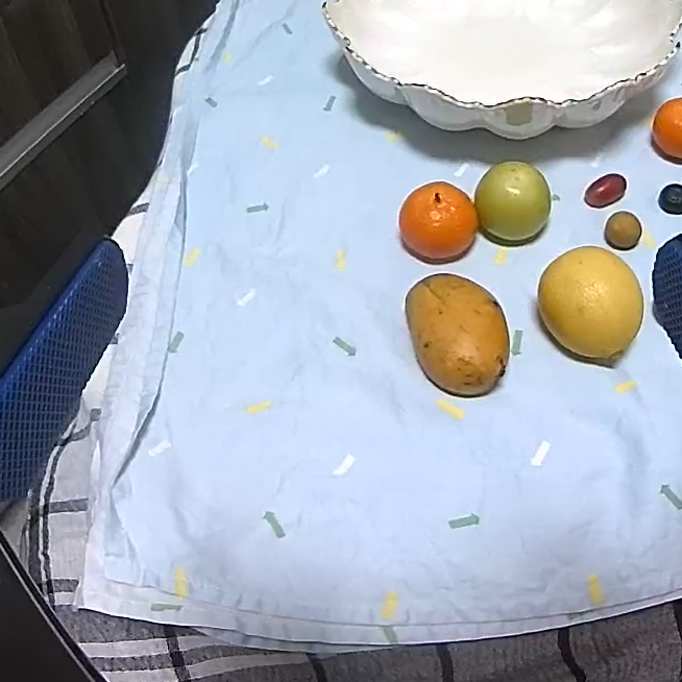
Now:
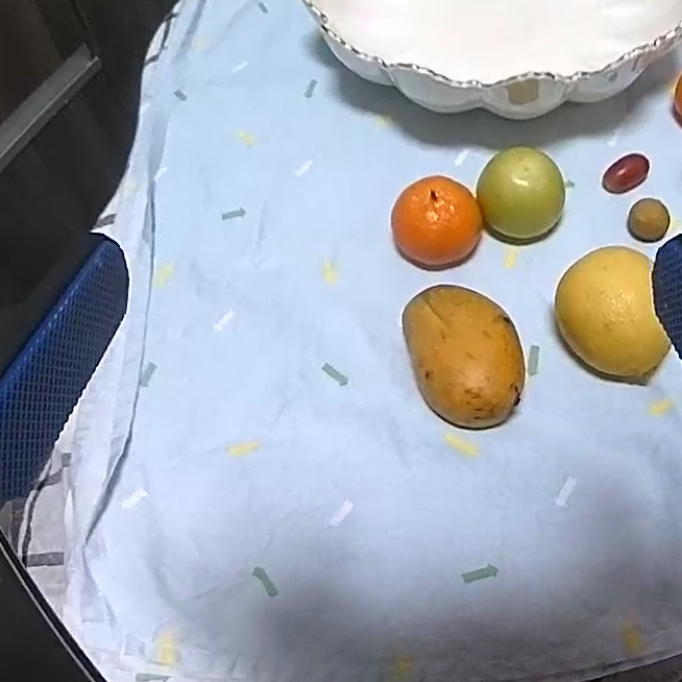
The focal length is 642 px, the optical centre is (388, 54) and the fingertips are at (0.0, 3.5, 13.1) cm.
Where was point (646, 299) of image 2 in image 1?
[614, 290]
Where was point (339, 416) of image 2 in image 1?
[345, 381]
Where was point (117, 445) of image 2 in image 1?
[146, 401]
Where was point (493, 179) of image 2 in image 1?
[489, 188]
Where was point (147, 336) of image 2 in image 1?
[176, 308]
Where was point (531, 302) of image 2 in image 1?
[517, 294]
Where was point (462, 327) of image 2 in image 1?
[456, 305]
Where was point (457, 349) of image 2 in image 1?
[451, 322]
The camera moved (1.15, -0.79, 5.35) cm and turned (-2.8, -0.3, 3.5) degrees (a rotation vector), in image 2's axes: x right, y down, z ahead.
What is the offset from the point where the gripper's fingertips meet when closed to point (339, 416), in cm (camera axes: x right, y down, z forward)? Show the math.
In image 1: (345, 381)
Lens distortion: too large to triangulate
Estimated depth ≈ 25.9 cm
Right of the camera ≈ -2.2 cm
Down from the camera ≈ 16.5 cm
Offset = (right, down, depth) - fingertips = (-2.2, 16.5, 25.9) - (0.0, 3.5, 13.1) = (-2.2, 13.0, 12.8) cm
Between the fingers? no
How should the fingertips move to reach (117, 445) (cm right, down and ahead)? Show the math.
In image 1: (146, 401)
Lens distortion: too large to triangulate
Estimated depth ≈ 24.5 cm
Right of the camera ≈ -13.0 cm
Down from the camera ≈ 18.7 cm
Offset = (right, down, depth) - fingertips = (-13.0, 18.7, 24.5) - (0.0, 3.5, 13.1) = (-13.0, 15.2, 11.4) cm
Between the fingers? no
